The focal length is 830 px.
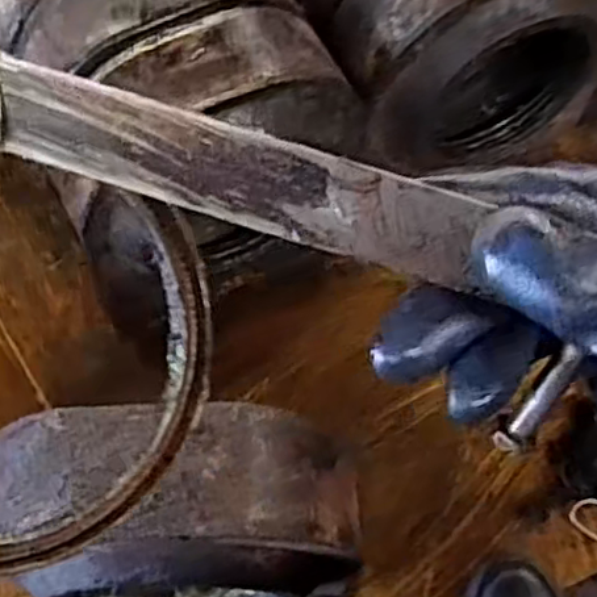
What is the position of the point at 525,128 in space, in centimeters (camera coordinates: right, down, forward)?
(24.5, -18.4, 94.5)

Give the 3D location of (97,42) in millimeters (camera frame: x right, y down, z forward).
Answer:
(-175, -220, 726)

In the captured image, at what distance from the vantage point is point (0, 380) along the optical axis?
35.11 inches

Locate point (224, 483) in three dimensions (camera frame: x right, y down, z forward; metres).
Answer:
(-0.050, 0.123, 0.541)

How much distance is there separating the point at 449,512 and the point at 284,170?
61.0cm

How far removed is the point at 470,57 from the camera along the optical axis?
78.4 centimetres

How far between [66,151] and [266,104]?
1.423 ft

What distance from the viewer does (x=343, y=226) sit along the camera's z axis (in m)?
0.294

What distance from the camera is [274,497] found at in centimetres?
54.4

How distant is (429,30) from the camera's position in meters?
0.760

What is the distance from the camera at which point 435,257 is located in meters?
0.295

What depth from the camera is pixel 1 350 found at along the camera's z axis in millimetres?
908

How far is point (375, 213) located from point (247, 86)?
44.1cm

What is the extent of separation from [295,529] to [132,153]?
33.1 cm

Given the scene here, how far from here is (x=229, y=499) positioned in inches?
21.09

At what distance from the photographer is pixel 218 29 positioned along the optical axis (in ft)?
2.363

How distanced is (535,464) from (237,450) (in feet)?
1.384

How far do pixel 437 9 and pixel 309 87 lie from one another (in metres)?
0.133
